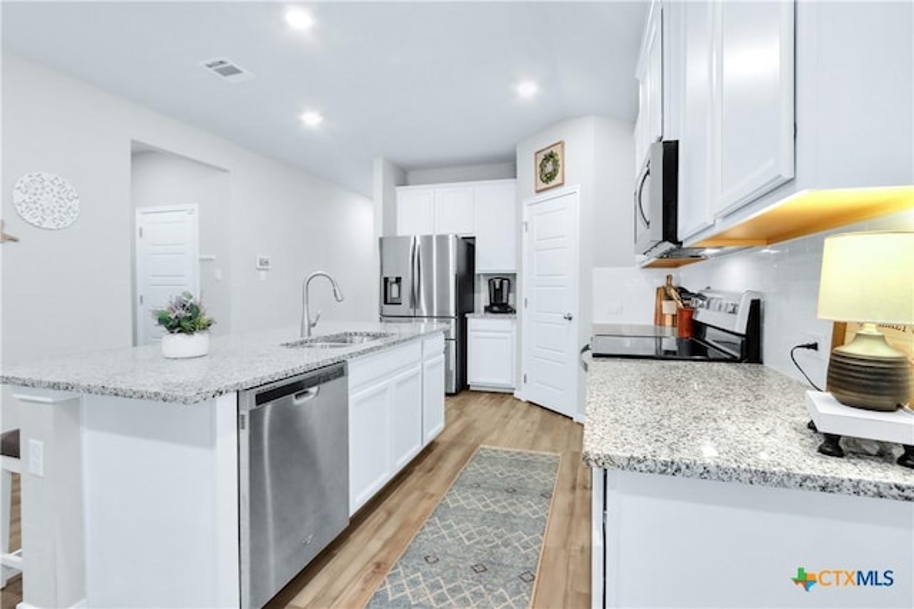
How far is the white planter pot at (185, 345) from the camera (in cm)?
174.5
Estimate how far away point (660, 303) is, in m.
3.150
